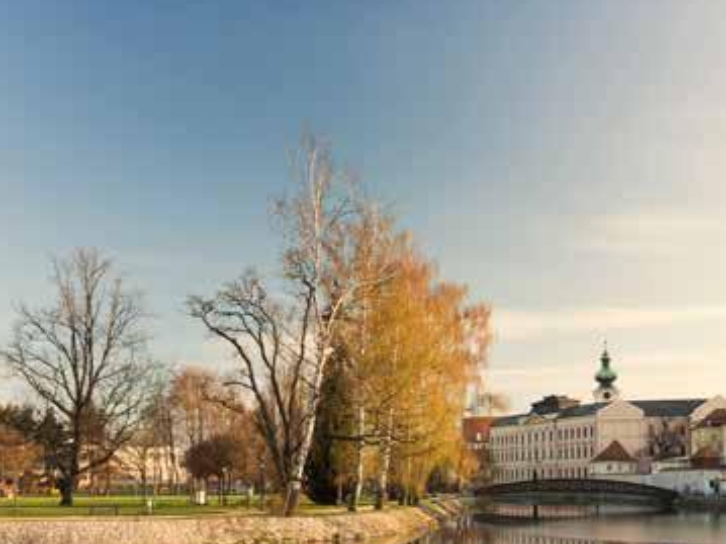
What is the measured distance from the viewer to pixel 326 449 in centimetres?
4537

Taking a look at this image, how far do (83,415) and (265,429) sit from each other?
15.4 m

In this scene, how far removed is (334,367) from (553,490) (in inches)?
1598

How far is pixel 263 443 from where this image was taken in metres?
57.0

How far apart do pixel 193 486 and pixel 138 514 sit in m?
35.4

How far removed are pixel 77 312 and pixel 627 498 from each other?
1820 inches

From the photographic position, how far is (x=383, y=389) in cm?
3732

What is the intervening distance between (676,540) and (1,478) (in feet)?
138

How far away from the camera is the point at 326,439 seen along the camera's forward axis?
44.3m

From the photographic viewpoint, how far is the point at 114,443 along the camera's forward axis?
5237cm

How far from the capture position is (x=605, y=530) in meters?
50.3

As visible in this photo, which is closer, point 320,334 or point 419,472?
point 320,334

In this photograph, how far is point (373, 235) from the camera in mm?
39062

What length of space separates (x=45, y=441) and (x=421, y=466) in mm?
40053

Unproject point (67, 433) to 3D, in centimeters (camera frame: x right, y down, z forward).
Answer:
(-1865, 1032, 6551)

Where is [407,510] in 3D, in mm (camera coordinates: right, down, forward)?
(2061, 10969, 46406)

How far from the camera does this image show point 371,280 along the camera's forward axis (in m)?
37.2

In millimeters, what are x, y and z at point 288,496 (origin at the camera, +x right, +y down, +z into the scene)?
(-2669, 8091, 36612)

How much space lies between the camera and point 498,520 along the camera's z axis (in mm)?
62564
